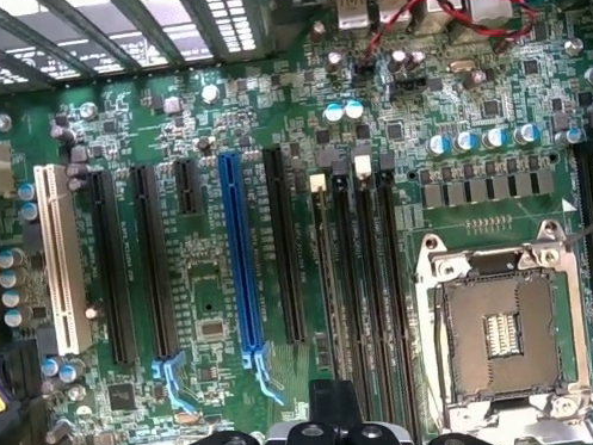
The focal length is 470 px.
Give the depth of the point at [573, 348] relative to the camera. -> Its depth is about 0.222 m.
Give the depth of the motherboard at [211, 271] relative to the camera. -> Its depth is about 0.224 m.
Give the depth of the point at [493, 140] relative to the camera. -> Its depth is about 0.212 m.
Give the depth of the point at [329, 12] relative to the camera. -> Its depth is about 0.216 m.
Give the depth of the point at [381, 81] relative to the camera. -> Its depth is about 0.220 m.
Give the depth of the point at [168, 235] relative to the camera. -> Its depth is about 0.223 m.
